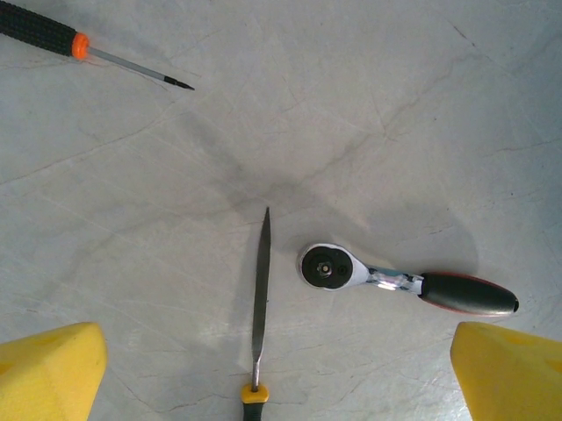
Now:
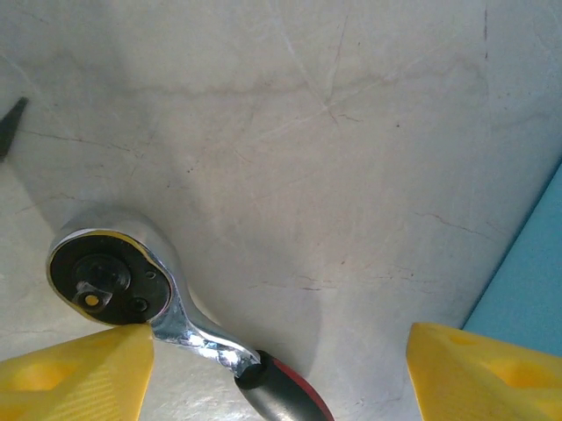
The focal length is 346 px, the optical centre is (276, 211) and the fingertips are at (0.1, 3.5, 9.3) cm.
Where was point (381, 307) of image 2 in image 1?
[499, 225]
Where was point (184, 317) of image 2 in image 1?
[366, 269]
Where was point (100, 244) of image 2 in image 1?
[315, 252]
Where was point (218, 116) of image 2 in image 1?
[336, 173]
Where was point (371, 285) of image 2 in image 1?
[479, 214]
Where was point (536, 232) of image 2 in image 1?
out of view
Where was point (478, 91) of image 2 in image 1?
[482, 64]
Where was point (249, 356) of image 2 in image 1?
[417, 278]
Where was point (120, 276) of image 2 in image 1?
[327, 262]
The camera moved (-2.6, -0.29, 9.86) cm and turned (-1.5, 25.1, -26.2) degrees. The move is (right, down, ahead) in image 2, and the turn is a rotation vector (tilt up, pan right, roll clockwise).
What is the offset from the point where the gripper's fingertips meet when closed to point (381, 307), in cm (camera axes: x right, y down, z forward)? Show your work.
Same point in image 1: (499, 225)
Lens distortion: small
Corrected for the turn = (499, 225) rotated by (1.5, -25.1, 26.2) degrees = (305, 266)
Shift in x = 305 − 381 = -76 px
Pixels from centre = 305 − 276 = 29 px
Depth = (focal length × move right − pixels from centre × move ahead) ÷ shift = (346 × (-2.6) − 29 × 9.86) ÷ (-76) = (-899.6 − 285.94) ÷ (-76) = -1185.54 ÷ (-76) = 15.6 cm
Right of the camera = (x − centre x) × depth ÷ focal length = (381 − 276) × 15.6 ÷ 346 = 4.7 cm
Down from the camera = (y − centre y) × depth ÷ focal length = (307 − 211) × 15.6 ÷ 346 = 4.3 cm
From the fingertips = (right, down, depth) − fingertips = (4.7, 4.3, 15.6) − (0.1, 3.5, 9.3) = (4.6, 0.8, 6.3) cm
Between the fingers? no
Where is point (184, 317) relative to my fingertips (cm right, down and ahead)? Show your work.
Same point in image 1: (366, 269)
Lens distortion: small
Corrected for the turn = (366, 269) rotated by (1.5, -25.1, 26.2) degrees = (184, 259)
Shift in y = 259 − 317 = -58 px
Pixels from centre = 259 − 211 = 48 px
Depth = (focal length × move down − pixels from centre × move ahead) ÷ shift = (346 × (-0.29) − 48 × 9.86) ÷ (-58) = (-100.34 − 473.28) ÷ (-58) = -573.62 ÷ (-58) = 9.9 cm
Right of the camera = (x − centre x) × depth ÷ focal length = (184 − 276) × 9.9 ÷ 346 = -2.6 cm
Down from the camera = (y − centre y) × depth ÷ focal length = (317 − 211) × 9.9 ÷ 346 = 3.0 cm
From the fingertips = (right, down, depth) − fingertips = (-2.6, 3.0, 9.9) − (0.1, 3.5, 9.3) = (-2.7, -0.5, 0.6) cm
Between the fingers? maybe
